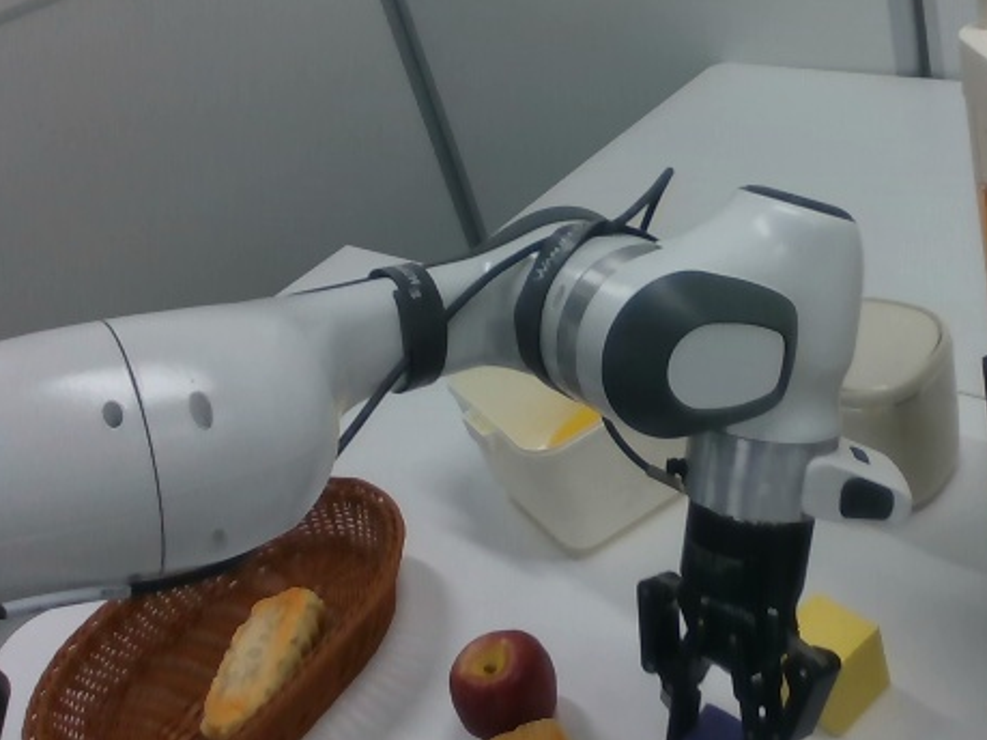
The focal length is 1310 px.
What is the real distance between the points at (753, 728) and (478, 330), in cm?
28.2
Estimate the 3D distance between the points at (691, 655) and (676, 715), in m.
0.049
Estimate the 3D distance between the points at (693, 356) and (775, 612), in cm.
18.7
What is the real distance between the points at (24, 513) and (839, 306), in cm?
40.3
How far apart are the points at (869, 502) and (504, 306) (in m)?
0.230
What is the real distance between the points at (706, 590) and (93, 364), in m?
0.366
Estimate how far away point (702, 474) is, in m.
0.727
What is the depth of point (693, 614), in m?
0.784
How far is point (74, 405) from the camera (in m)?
0.490
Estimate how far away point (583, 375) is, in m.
0.654
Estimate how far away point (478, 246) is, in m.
0.729
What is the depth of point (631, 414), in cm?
64.8
